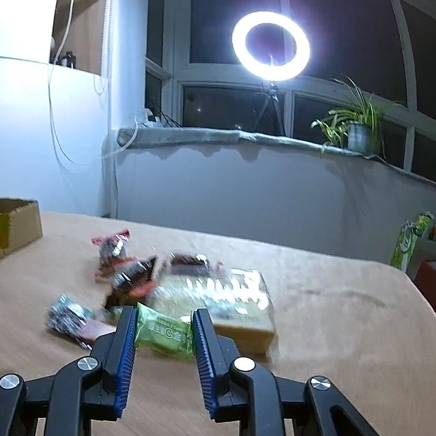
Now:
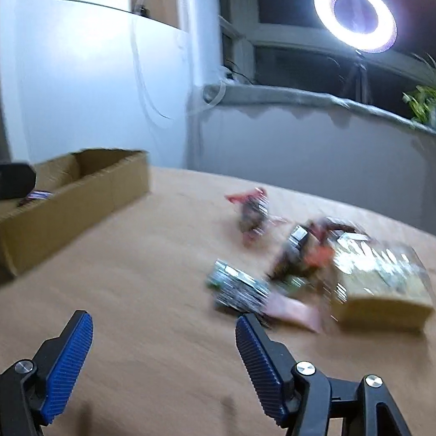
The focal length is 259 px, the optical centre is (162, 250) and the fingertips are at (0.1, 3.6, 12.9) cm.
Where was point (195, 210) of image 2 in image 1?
[70, 250]
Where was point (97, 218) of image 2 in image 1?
out of view
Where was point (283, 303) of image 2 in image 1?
[98, 327]
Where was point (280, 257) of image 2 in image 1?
[110, 290]
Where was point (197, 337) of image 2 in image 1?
[26, 349]
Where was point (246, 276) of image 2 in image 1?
[77, 306]
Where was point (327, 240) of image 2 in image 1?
[159, 274]
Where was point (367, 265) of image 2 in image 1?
[192, 295]
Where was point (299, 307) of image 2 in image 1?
[110, 331]
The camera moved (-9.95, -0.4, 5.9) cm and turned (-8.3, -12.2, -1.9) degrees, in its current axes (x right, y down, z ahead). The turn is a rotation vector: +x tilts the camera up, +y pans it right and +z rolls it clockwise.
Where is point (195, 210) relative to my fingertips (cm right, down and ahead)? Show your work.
Match in image 1: (70, 250)
Lens distortion: too large to triangulate
Depth ≈ 33.4 cm
Right of the camera ≈ 4.4 cm
Down from the camera ≈ -5.3 cm
Offset = (right, down, depth) − fingertips = (4.4, -5.3, 33.4) − (0.1, 3.6, 12.9) = (4.3, -8.9, 20.5) cm
Between the fingers? no
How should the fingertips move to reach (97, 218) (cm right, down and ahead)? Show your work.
Match in image 1: out of view, so can't triangulate
Depth ≈ 31.0 cm
Right of the camera = (x − centre x) × depth / focal length = (97 − 162) × 31.0 / 259 = -7.8 cm
Down from the camera = (y − centre y) × depth / focal length = (218 − 250) × 31.0 / 259 = -3.8 cm
Offset = (right, down, depth) − fingertips = (-7.8, -3.8, 31.0) − (0.1, 3.6, 12.9) = (-7.9, -7.4, 18.1) cm
Between the fingers? no
